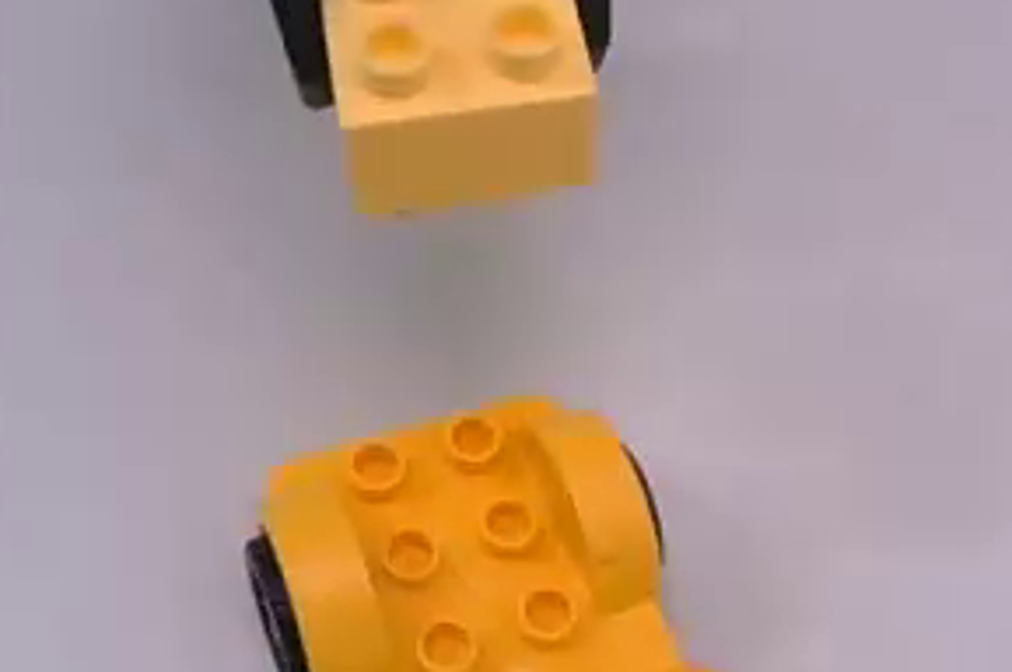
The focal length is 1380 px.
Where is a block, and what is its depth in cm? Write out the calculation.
Pixel: (460, 61)
Edge pixels: (330, 72), (583, 36)
Size in pixels = √((583 − 330)² + (72 − 36)²) = 256 px
Physical size ≈ 3.2 cm
Depth = focal length × physical size / size in pixels = 1380 × 3.2 / 256 = 17.2 cm
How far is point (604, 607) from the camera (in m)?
0.21
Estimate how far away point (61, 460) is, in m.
0.24
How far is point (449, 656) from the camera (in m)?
0.20
